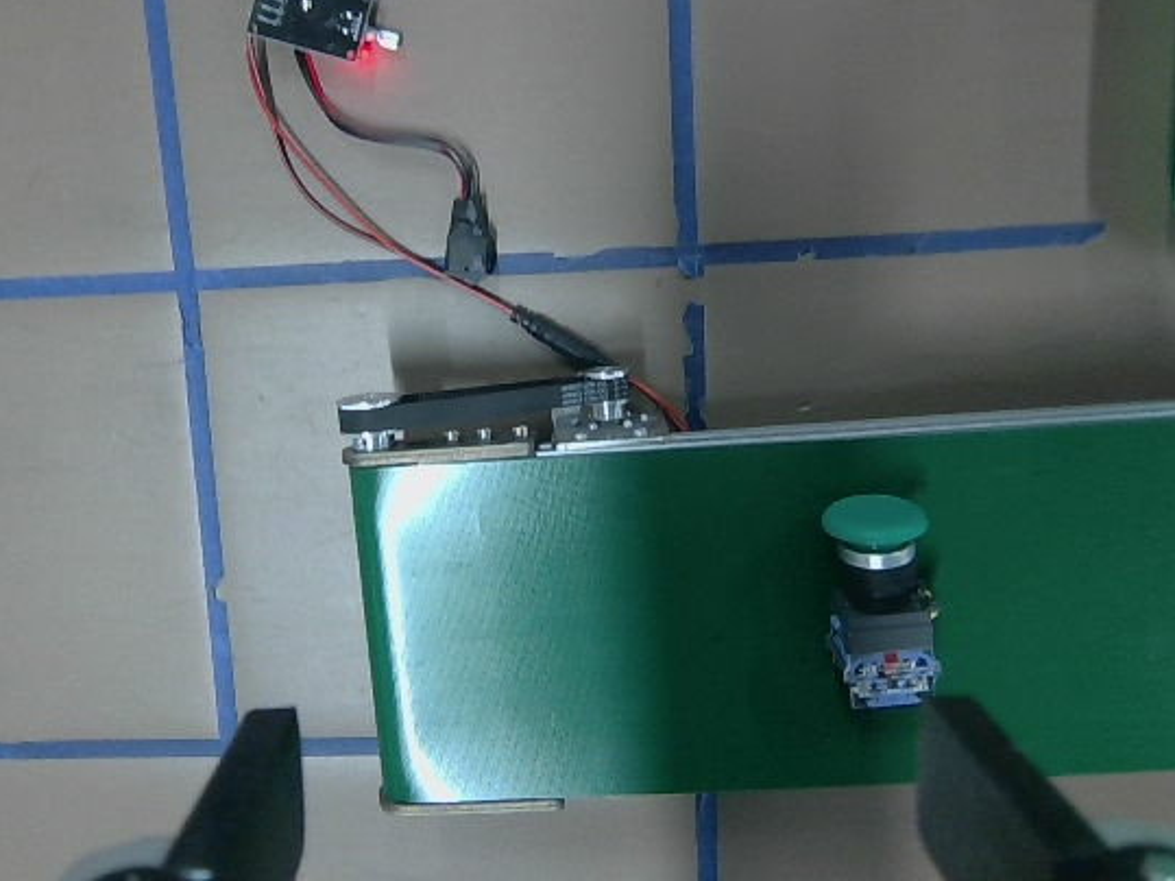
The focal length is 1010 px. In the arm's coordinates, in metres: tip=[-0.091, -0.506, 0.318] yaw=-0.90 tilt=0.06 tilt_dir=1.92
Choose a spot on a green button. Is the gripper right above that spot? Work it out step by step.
Green button: pixel (868, 522)
Where the gripper would land: (591, 442)
Offset right in the image ≈ 0.107 m
Offset up in the image ≈ -0.030 m
Image right, in the arm's axes = (cos(yaw), sin(yaw)) = (cos(-0.90), sin(-0.90)) = (0.622, -0.783)
Image up, in the arm's axes = (-sin(yaw), cos(yaw)) = (0.783, 0.622)
Move = offset right · image right + offset up · image up = 0.107 · (0.622, -0.783) + (-0.030) · (0.783, 0.622) = (0.043, -0.102) m
Target = tip + move = (-0.091, -0.506) + (0.043, -0.102) = (-0.048, -0.608) m
Length of the move = √(0.043² + (-0.102)²) = 0.111 m
Lined up (within 0.02 m)? 0.111 ≥ 0.02, so no
